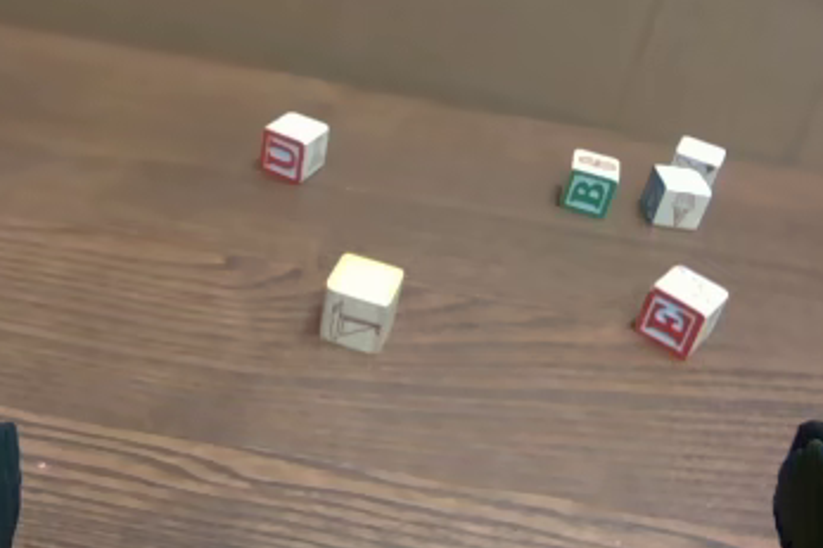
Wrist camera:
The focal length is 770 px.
The white acorn cube located at x=361, y=281 measures 3.2 cm across.
From the lens, the white acorn cube located at x=361, y=281 is about 35.1 cm away.
